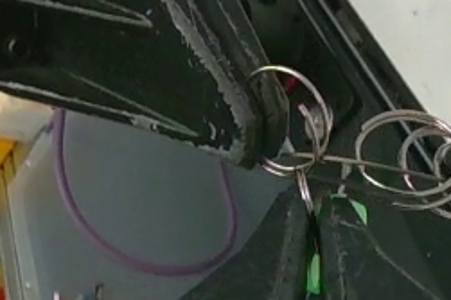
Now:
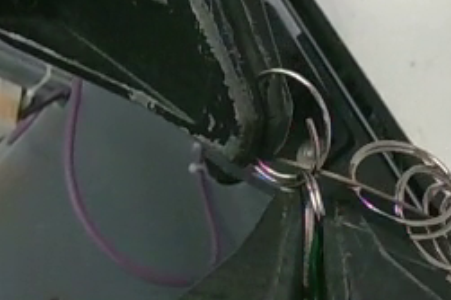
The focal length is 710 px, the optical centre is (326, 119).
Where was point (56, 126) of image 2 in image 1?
hidden
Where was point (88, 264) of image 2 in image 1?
[127, 248]
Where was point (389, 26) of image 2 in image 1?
out of view
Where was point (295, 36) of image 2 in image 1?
out of view
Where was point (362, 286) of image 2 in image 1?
on the gripper
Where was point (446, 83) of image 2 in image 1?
out of view
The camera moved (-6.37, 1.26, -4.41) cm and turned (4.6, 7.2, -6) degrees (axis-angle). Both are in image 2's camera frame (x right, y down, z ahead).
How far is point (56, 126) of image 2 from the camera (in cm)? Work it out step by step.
Match in image 1: hidden, so can't triangulate
Estimated depth ≈ 85.2 cm
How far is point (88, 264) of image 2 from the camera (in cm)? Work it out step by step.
Match in image 1: (127, 248)
Lens distortion: small
With the camera's turn undone = (127, 248) rotated by (-4.6, -7.2, 6) degrees = (6, 287)
Shift in x = 6 − 88 = -82 px
Pixels from centre = 6 − 326 = -320 px
Depth = (focal length × move right − pixels from centre × move ahead) ÷ shift = (710 × (-6.37) − (-320) × (-4.41)) ÷ (-82) = (-4522.7 − 1411.2) ÷ (-82) = -5933.9 ÷ (-82) = 72.4 cm
